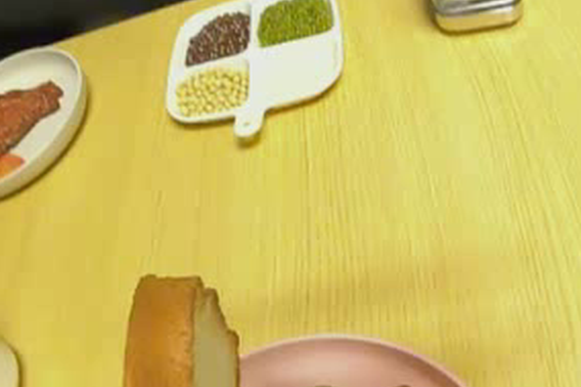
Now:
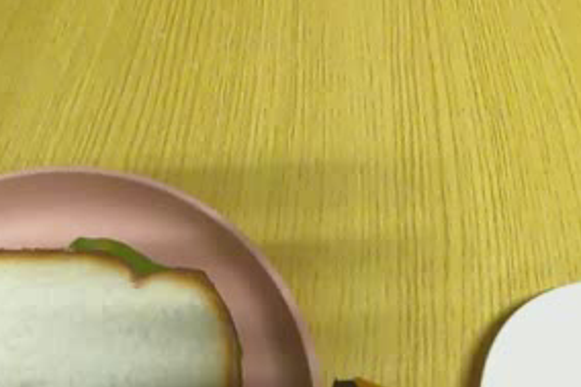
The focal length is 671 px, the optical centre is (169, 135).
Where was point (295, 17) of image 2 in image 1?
[426, 171]
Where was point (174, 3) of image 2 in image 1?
[328, 174]
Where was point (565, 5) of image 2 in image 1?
out of view
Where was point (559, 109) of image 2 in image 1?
out of view
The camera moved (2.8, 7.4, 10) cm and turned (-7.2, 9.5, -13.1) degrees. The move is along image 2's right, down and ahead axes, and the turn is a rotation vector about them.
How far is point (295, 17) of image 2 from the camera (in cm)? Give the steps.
Same point in image 1: (426, 171)
Lens distortion: too large to triangulate
Depth by eye: about 34.4 cm
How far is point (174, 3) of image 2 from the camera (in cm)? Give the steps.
Same point in image 1: (328, 174)
Lens distortion: too large to triangulate
Depth by eye: about 36.9 cm
